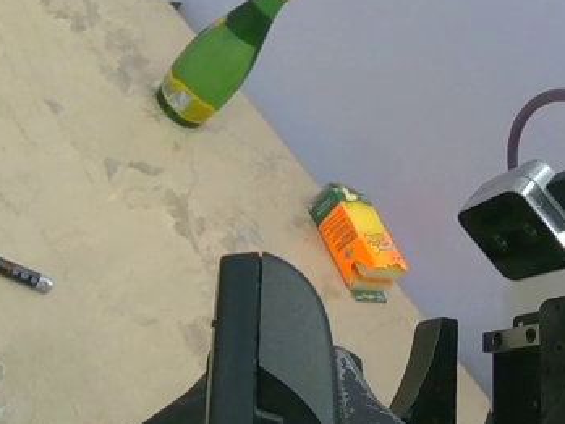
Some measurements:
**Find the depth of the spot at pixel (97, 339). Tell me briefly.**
Roughly 0.438 m from the viewpoint.

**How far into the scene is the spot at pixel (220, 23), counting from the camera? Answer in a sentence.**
I'd say 0.661 m.

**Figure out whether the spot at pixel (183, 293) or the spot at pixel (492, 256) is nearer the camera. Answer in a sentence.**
The spot at pixel (492, 256) is nearer.

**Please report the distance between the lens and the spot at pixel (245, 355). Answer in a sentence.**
I'd estimate 0.067 m.

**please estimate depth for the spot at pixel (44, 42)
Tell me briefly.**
About 0.624 m.

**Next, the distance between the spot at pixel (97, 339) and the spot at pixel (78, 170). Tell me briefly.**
roughly 0.162 m

